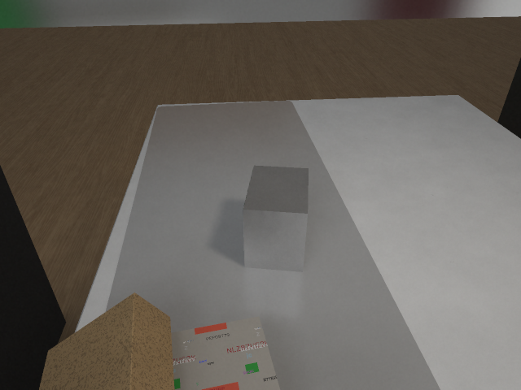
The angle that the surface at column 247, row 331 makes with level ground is 0 deg.
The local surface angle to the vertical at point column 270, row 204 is 90 deg.
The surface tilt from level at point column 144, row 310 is 57 deg.
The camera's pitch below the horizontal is 34 deg.
